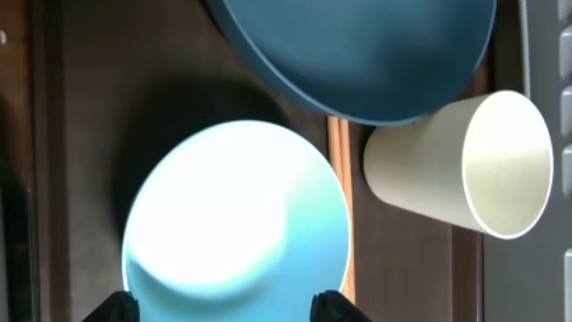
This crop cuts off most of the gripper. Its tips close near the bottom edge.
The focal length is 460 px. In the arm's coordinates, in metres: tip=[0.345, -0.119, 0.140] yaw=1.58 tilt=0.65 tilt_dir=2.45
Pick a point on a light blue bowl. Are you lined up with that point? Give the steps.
Light blue bowl: pixel (237, 235)
Where the gripper would land if lowered vertically: (90, 227)
Offset right in the picture: about 0.081 m
Offset up in the picture: about -0.009 m
Picture right, in the arm's axes = (cos(yaw), sin(yaw)) = (cos(1.58), sin(1.58)) = (-0.009, 1.000)
Picture up, in the arm's axes = (-sin(yaw), cos(yaw)) = (-1.000, -0.009)
Move = offset right * picture right + offset up * picture up = 0.081 * (-0.009, 1.000) + (-0.009) * (-1.000, -0.009) = (0.008, 0.081) m
Goal = tip + move = (0.345, -0.119) + (0.008, 0.081) = (0.353, -0.038) m
Length of the move = sqrt(0.008^2 + 0.081^2) = 0.081 m
Lined up (within 0.02 m)? 0.081 >= 0.02, so no
